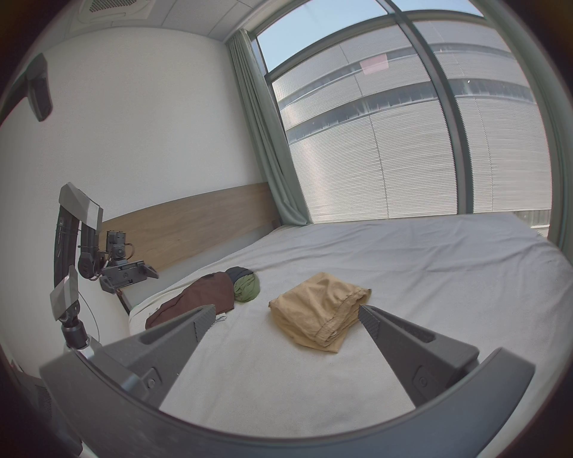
- viewer distance to the spot at <353, 189>: 1.20 m.
- depth at the spot at <277, 266>: 0.75 m.
- range delta the spot at <229, 158> minus the spot at <350, 237>: 0.38 m.
- distance from camera to the spot at <211, 207>: 1.08 m.
- the spot at <306, 143> depth (from camera): 1.30 m.
- Distance (the spot at <211, 207>, the spot at <306, 143>): 0.99 m.
- the spot at <275, 199> distance to camera: 1.45 m.
- true distance the spot at <350, 237> to the spot at <229, 158>: 1.18 m.
